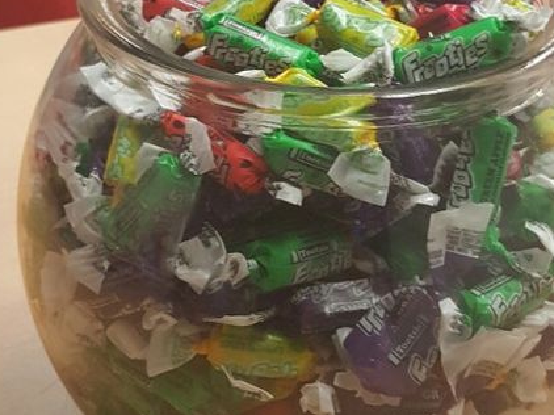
**Question:** Not the length, the width: how wide is the purple candy wrapper seen at (394,343) in cm?
**Answer:** Roughly 3.1 cm.

**Question:** Need depth of the purple candy wrapper seen at (394,343) from the camera. Answer in cm.
**Answer:** Roughly 48.2 cm.

